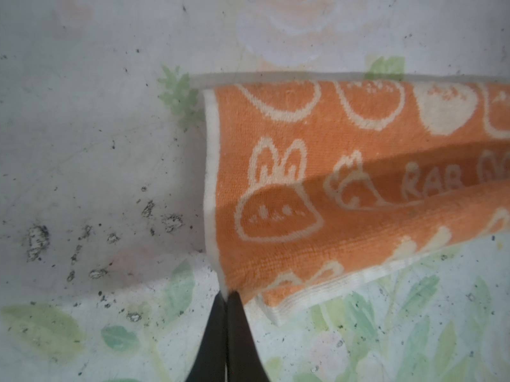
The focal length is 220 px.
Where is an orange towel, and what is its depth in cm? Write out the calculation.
Pixel: (357, 175)
Opposite edges: (371, 81), (374, 278)
Apparent size = √((374 − 371)² + (278 − 81)²) = 197 px
Actual size ≈ 12.7 cm
Depth = focal length × actual size ÷ apparent size = 220 × 12.7 ÷ 197 = 14.2 cm
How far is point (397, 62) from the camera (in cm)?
15.7
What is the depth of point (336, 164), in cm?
13.5
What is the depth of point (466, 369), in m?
0.193
